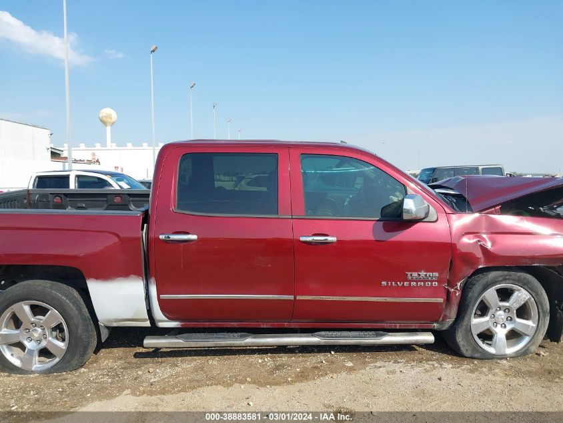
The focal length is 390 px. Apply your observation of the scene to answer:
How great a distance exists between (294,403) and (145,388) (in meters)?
1.17

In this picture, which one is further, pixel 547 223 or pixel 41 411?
pixel 547 223

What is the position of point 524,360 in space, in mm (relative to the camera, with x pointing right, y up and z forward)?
(2160, -1322, 3488)

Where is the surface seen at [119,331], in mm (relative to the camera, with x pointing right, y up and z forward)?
(-1710, -1262, 4154)

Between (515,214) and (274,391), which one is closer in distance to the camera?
(274,391)

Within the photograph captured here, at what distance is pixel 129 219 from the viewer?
317cm

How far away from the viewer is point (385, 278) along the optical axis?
3195mm

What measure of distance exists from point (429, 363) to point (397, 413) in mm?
842

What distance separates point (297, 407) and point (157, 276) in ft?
4.78

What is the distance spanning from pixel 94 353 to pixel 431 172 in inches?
609

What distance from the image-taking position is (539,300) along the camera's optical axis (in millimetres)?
3389

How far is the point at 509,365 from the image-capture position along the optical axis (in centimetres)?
339

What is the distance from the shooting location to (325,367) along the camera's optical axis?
3.37 m

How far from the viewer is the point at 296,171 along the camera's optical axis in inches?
130

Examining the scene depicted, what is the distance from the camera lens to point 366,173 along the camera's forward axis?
336 centimetres

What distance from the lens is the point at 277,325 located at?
3.32 meters

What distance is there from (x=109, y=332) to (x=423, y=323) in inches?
108

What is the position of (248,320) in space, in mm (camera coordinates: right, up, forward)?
(-278, -916, 3309)

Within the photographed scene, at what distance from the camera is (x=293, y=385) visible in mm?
3072

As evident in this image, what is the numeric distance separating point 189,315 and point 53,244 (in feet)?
3.98
